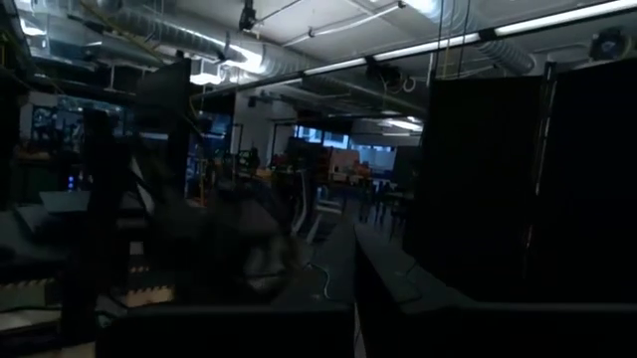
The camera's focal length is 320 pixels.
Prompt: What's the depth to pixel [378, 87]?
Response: About 5598 millimetres

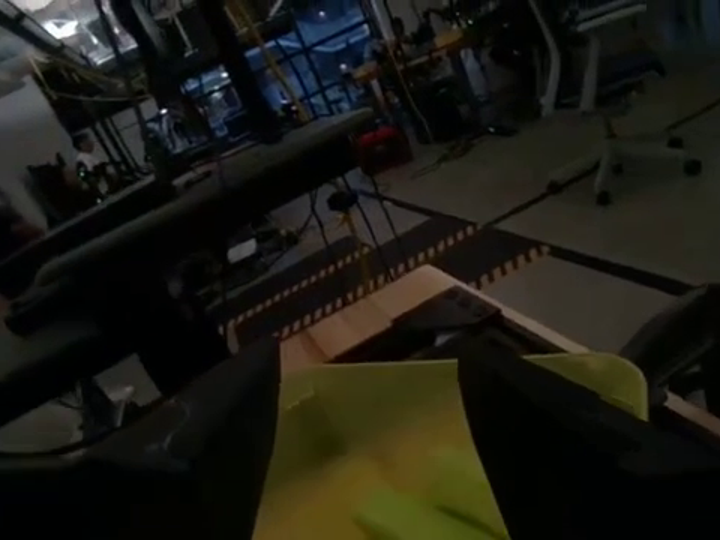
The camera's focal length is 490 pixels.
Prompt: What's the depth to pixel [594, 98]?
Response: About 2242 millimetres

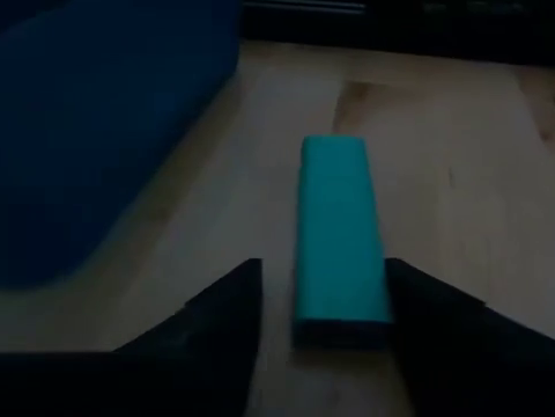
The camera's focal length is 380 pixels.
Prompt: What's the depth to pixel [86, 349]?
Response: About 98 millimetres

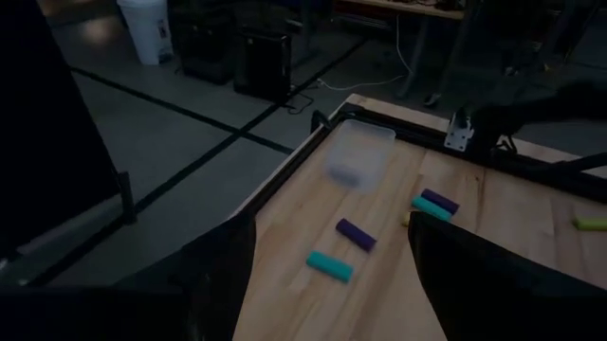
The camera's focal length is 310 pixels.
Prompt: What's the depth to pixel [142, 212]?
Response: About 1652 millimetres

